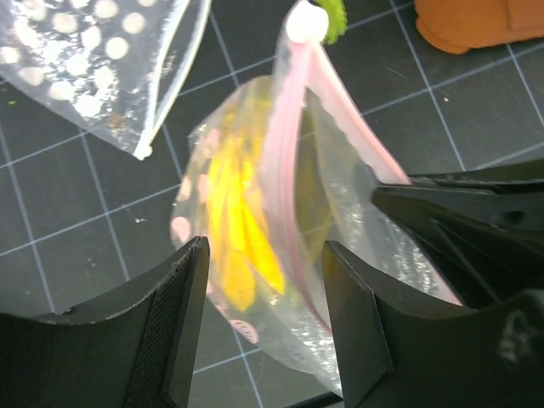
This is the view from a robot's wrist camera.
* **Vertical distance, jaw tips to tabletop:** 24.8 centimetres
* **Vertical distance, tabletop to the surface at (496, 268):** 25.4 centimetres
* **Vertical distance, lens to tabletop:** 39.7 centimetres
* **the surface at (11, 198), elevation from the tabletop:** 0.0 centimetres
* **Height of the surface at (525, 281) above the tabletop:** 26.0 centimetres
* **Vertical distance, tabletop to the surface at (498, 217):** 27.9 centimetres
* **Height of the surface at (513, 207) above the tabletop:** 28.0 centimetres
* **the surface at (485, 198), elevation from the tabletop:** 26.8 centimetres
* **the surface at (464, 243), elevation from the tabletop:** 24.9 centimetres
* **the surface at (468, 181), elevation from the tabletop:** 25.5 centimetres
